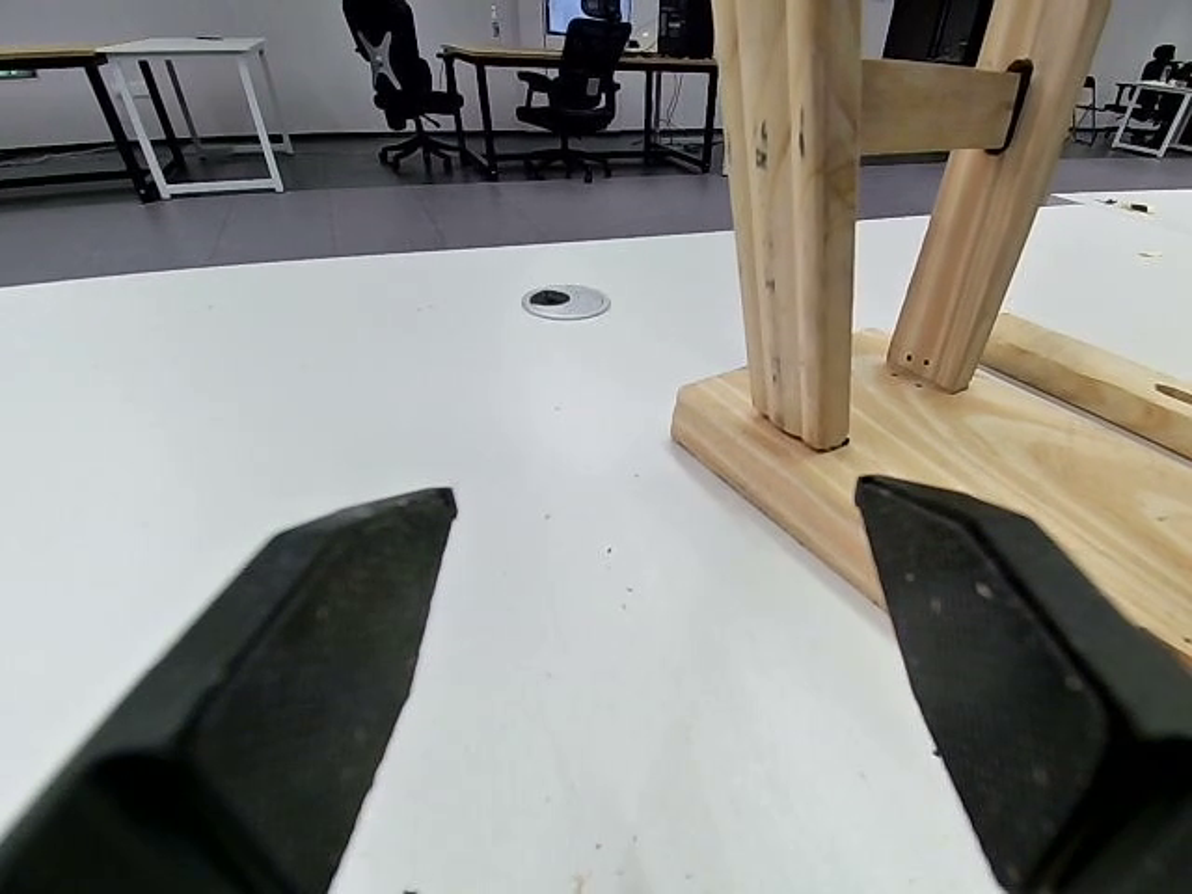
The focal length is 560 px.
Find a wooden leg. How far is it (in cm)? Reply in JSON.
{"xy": [991, 194], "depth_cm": 22.5}
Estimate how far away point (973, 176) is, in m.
0.23
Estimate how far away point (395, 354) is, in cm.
32.1
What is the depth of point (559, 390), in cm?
30.3
